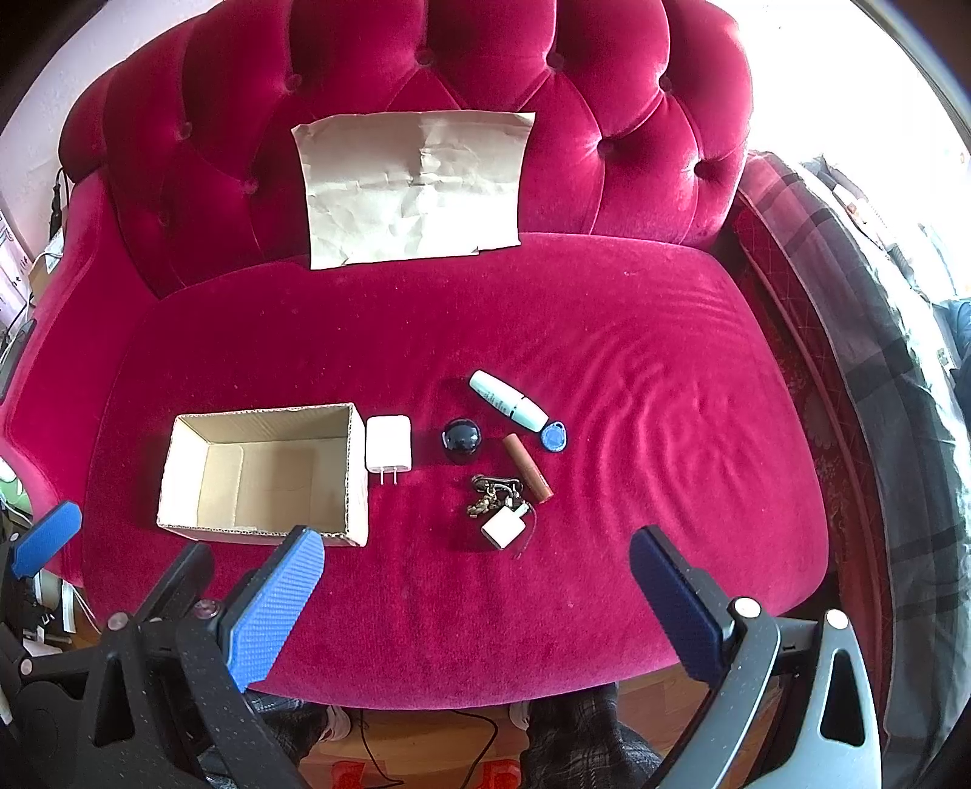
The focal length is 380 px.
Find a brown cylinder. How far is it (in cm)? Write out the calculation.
Pixel: (527, 468)
Edge pixels: (509, 434), (544, 500)
Span in the image = √((544 - 509)² + (500 - 434)²) = 75 px
Actual span ≈ 7.4 cm
Distance = focal length × actual span / span in the image = 380 × 7.4 / 75 = 37.5 cm
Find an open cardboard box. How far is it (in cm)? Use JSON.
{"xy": [264, 474], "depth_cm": 34.7}
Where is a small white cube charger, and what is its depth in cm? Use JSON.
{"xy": [388, 443], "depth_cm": 35.3}
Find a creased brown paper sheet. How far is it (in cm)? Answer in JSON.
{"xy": [413, 189], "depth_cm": 45.3}
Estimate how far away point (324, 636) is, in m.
0.291
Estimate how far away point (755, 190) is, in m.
0.549
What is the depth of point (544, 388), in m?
0.409
